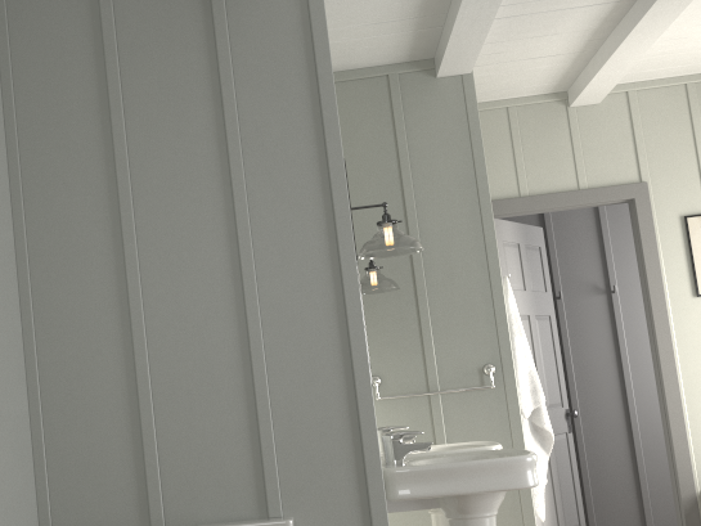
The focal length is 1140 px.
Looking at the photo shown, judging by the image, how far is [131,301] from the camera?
3874 mm

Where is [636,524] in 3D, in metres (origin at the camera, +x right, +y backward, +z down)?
(1.86, -7.87, 1.73)

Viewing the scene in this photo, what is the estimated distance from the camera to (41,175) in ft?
12.9

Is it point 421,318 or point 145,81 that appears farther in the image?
point 421,318

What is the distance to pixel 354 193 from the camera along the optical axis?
18.8 ft

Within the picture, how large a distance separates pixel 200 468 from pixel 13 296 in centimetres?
87

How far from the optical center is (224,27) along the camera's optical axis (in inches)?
157

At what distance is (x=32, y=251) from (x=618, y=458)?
5123mm

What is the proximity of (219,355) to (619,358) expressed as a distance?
4704 mm

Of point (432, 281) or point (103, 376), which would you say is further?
point (432, 281)

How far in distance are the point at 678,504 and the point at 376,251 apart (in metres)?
3.46

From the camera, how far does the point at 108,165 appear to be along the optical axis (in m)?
3.94

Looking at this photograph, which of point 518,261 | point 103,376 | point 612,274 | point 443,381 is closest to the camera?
point 103,376

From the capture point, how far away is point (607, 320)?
803cm

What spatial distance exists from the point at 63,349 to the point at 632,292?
16.7 feet

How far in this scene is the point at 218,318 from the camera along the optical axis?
3.88 metres

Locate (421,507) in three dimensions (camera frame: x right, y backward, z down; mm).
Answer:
(250, -4197, 886)

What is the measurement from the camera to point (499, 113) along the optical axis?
6.85m

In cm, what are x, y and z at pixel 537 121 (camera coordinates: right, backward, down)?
(106, -684, -82)

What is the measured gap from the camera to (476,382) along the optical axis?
222 inches

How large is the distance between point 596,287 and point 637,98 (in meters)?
1.63

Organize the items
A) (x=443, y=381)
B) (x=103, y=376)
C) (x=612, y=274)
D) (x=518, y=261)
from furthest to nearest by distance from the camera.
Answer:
(x=612, y=274) > (x=518, y=261) > (x=443, y=381) > (x=103, y=376)

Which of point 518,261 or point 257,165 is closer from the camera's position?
point 257,165
